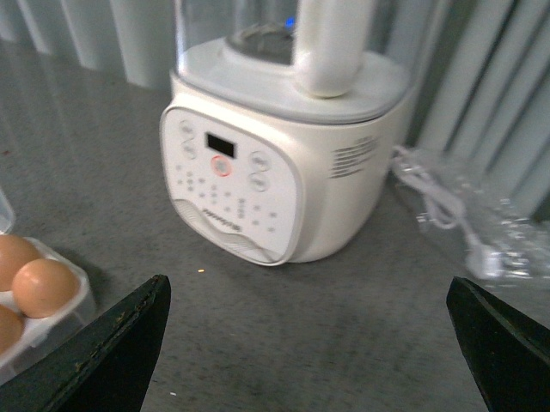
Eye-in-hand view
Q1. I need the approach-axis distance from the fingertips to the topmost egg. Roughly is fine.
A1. 14 cm

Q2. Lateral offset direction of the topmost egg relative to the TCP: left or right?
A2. left

